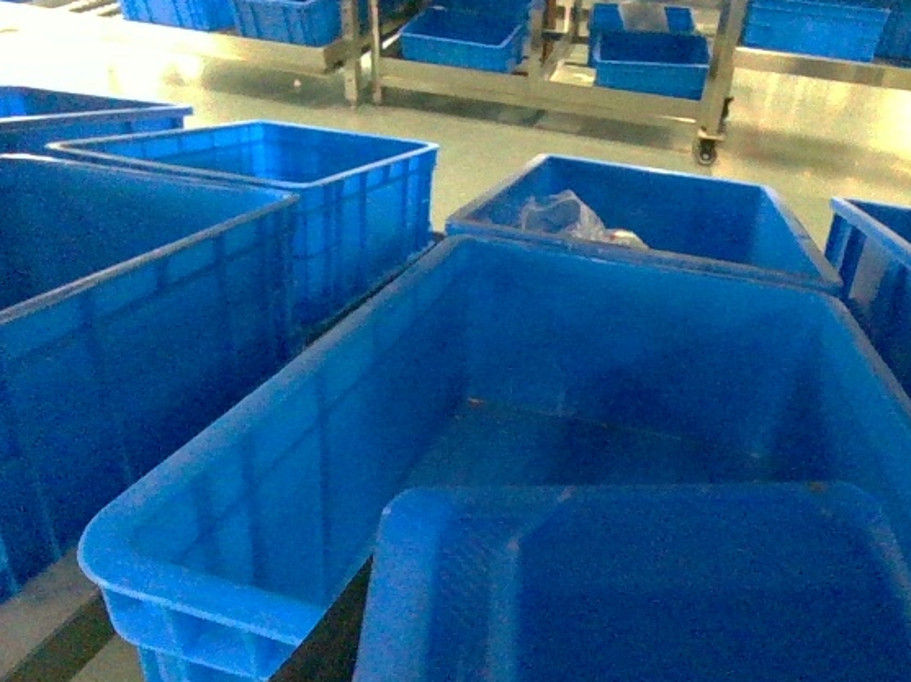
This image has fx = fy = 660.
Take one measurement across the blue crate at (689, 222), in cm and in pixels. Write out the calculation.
True span ≈ 34.0 cm
Opposite edges: (492, 191), (813, 242)
Span in the image = sqrt((813 - 492)^2 + (242 - 191)^2) = 325 px
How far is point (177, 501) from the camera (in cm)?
23.4
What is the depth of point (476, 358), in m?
0.605
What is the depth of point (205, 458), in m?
0.250
